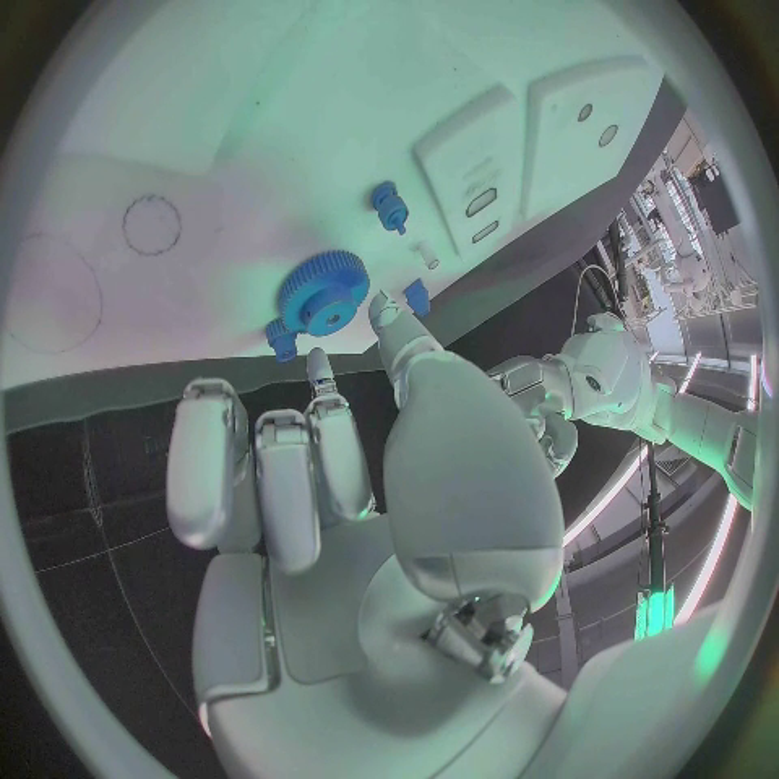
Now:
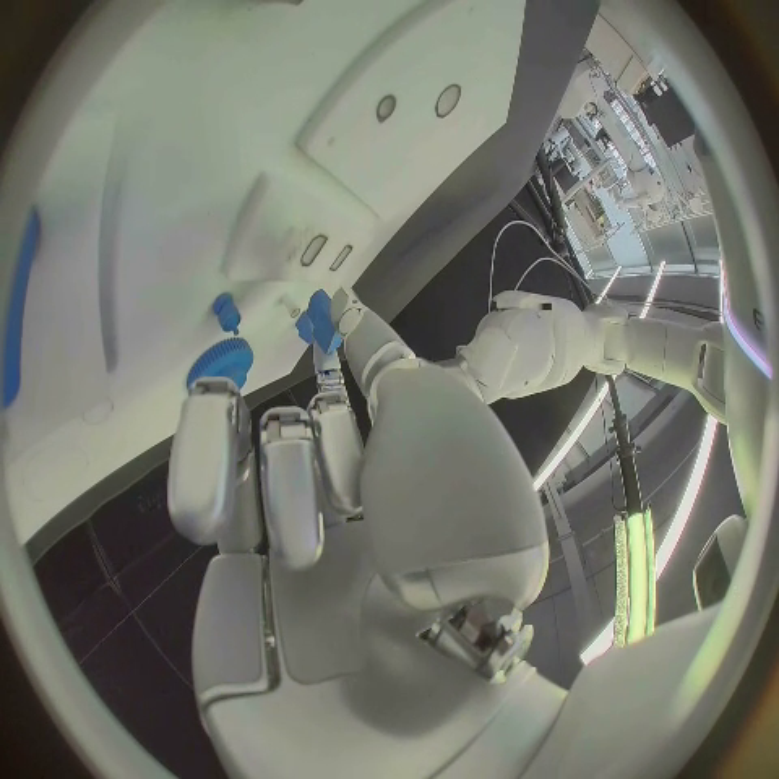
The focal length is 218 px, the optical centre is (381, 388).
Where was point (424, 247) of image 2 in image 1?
[516, 272]
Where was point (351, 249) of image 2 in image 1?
[497, 228]
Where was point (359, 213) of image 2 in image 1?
[521, 194]
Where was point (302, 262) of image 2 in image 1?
[471, 208]
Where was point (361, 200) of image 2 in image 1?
[530, 181]
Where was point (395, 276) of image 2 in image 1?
[484, 292]
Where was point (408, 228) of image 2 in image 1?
[523, 241]
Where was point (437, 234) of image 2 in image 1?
[530, 263]
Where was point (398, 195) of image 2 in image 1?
[543, 199]
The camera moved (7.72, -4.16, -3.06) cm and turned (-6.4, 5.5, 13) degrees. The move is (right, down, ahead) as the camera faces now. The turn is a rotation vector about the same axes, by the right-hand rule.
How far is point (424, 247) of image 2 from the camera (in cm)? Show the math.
Match in image 1: (516, 272)
Lens distortion: too large to triangulate
Depth by eye ≈ 31.9 cm
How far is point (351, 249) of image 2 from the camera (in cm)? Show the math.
Match in image 1: (497, 228)
Lens distortion: too large to triangulate
Depth by eye ≈ 16.8 cm
